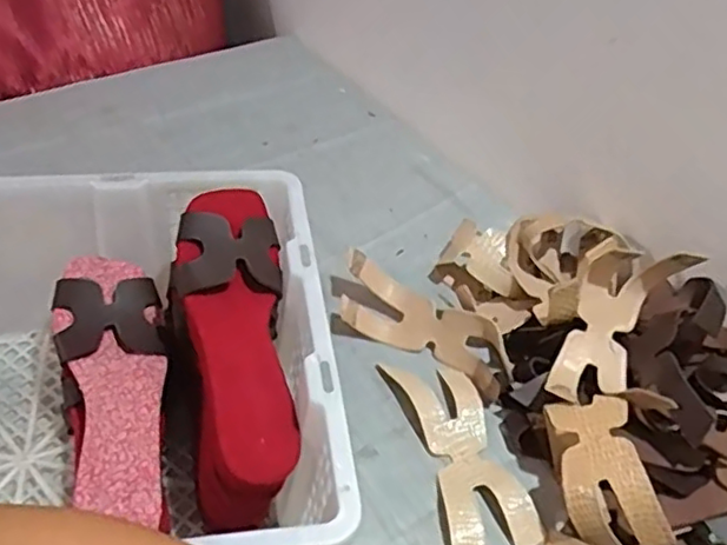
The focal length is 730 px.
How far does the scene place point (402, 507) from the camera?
24.11 inches

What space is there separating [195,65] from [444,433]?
678 millimetres

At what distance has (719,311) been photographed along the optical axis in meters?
0.673

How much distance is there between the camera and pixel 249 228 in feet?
1.959

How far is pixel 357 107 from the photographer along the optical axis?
1.001 metres

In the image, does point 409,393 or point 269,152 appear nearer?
point 409,393

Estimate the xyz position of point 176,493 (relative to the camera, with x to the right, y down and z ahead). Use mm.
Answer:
(-151, 178, 598)

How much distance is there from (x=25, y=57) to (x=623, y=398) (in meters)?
0.879

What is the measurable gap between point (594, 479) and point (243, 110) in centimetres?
67.1

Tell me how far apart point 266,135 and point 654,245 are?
1.625ft

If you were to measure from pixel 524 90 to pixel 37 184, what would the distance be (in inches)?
21.73

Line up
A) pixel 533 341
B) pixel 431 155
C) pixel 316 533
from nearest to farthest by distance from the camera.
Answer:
pixel 316 533
pixel 533 341
pixel 431 155

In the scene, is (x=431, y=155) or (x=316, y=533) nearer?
(x=316, y=533)

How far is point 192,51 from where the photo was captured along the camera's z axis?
1103mm

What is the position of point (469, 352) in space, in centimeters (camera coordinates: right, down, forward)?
(10.3, 7.7, 71.3)

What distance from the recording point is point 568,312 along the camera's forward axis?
665mm

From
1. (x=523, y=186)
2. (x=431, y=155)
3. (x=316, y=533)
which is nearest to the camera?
(x=316, y=533)

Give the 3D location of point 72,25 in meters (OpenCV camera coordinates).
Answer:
(-0.409, -0.349, 1.013)

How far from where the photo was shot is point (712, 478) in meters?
0.591

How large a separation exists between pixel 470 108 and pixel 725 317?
408 millimetres

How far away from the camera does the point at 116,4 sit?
1.029m

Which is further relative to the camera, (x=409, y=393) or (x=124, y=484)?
(x=409, y=393)

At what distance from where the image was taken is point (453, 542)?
594mm
